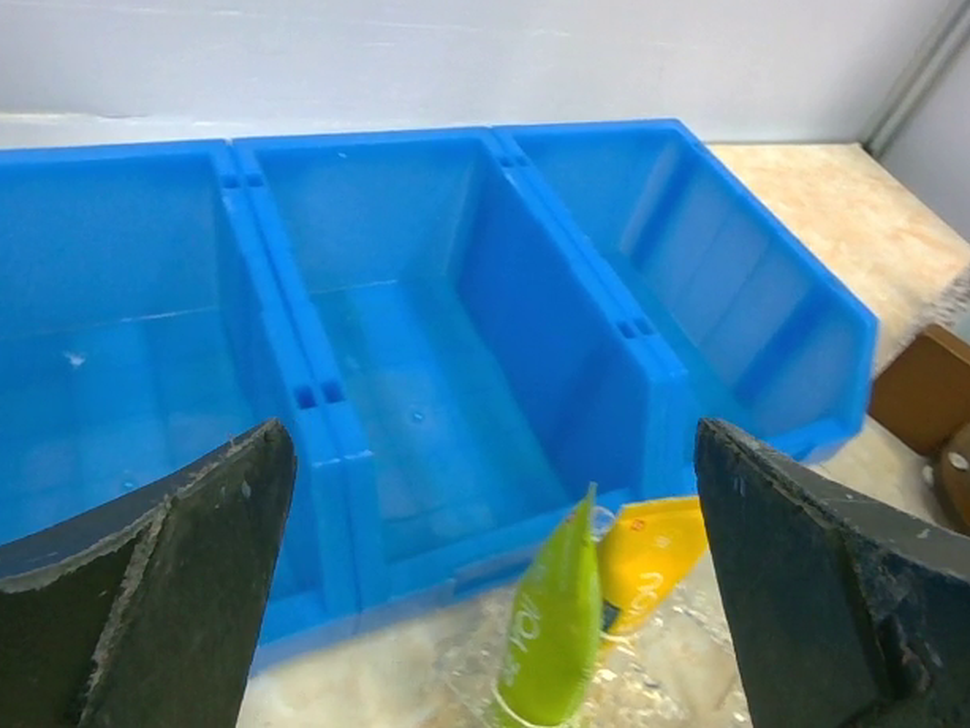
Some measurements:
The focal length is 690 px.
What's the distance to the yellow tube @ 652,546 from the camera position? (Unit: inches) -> 9.0 inches
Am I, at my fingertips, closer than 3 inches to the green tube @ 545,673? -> no
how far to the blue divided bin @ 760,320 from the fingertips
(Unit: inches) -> 13.2 inches
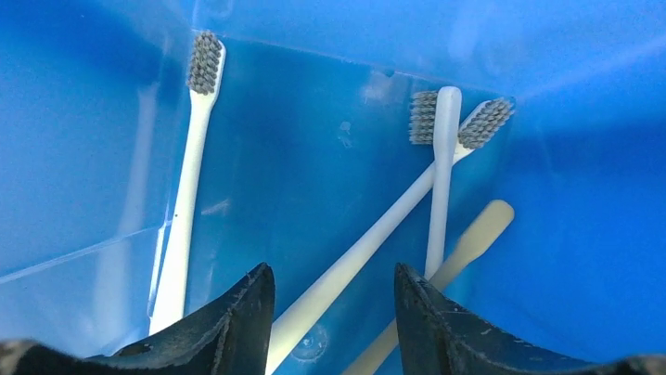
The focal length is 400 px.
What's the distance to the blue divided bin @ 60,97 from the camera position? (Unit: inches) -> 4.4 inches
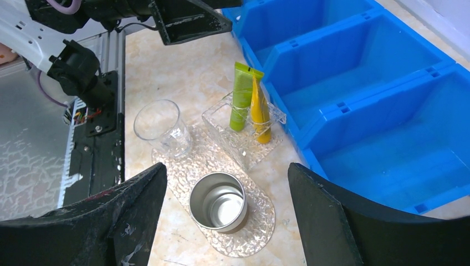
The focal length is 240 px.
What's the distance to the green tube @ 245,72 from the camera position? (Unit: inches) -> 13.7 inches
